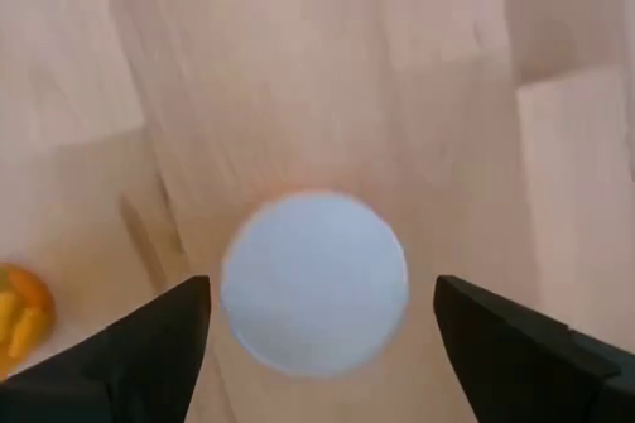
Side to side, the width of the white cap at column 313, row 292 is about 1.7 in.
